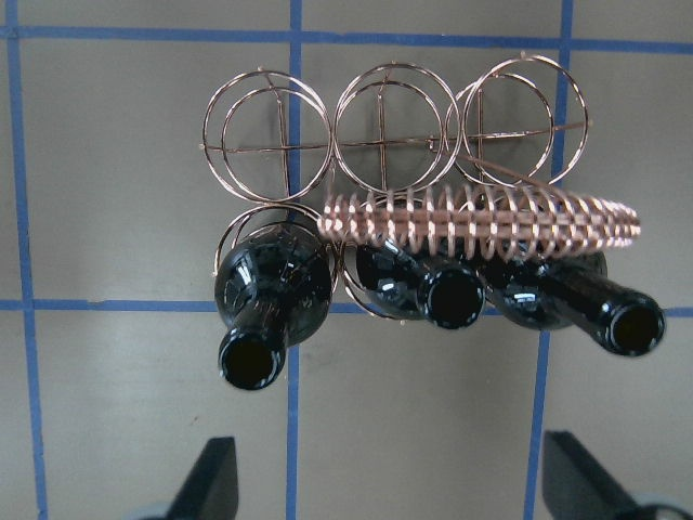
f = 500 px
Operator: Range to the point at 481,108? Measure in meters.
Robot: Somewhere near 0.441 meters.
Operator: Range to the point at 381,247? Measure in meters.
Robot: Somewhere near 0.295 meters.
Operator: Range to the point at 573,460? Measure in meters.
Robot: Somewhere near 0.126 meters.
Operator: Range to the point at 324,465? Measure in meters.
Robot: Somewhere near 0.490 meters.
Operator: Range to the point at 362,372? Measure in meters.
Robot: Somewhere near 0.477 meters.
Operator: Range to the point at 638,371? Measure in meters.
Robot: Somewhere near 0.484 meters.
